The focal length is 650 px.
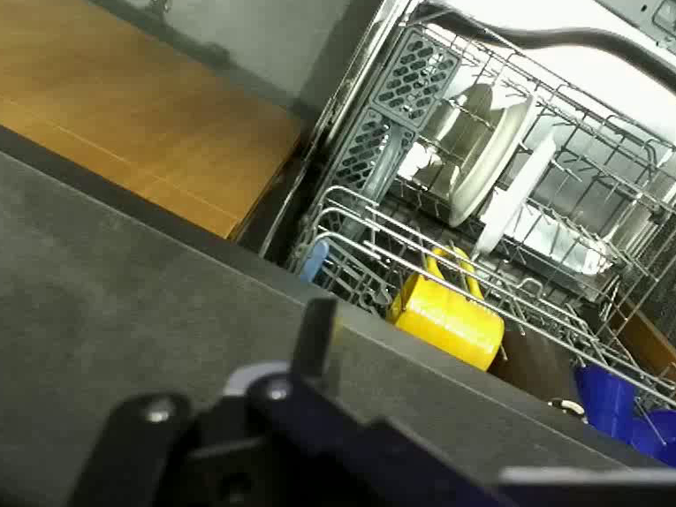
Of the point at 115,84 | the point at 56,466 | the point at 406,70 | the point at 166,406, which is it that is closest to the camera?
the point at 166,406

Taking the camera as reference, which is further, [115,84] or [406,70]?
[406,70]

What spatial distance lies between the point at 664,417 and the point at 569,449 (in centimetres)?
30.0

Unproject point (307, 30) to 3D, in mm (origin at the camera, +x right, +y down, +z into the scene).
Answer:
(-53, -399, 1168)

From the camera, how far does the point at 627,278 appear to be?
3.417 feet

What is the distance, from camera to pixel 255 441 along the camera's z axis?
0.361ft

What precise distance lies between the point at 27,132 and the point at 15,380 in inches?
7.27

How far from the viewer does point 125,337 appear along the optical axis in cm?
43.1

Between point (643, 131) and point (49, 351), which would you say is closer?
point (49, 351)

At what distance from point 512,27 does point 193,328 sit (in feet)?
2.35

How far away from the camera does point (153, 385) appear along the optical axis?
0.44m

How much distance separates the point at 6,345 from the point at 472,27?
2.425 ft

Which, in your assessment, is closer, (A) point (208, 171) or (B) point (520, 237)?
(A) point (208, 171)

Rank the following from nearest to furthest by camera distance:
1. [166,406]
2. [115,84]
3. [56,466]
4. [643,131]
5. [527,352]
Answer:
[166,406] → [56,466] → [527,352] → [115,84] → [643,131]

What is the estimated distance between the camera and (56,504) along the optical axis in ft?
1.57

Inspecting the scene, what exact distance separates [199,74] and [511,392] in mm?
741

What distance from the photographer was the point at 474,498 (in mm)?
81

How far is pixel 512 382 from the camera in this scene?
1.929ft

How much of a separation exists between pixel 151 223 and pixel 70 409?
0.14 meters

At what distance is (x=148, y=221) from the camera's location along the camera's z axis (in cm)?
41.2

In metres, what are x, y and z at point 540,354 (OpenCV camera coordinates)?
(0.198, 0.099, 0.617)

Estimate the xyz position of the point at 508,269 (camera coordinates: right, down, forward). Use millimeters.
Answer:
(283, 27, 1053)

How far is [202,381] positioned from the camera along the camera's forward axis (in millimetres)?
439
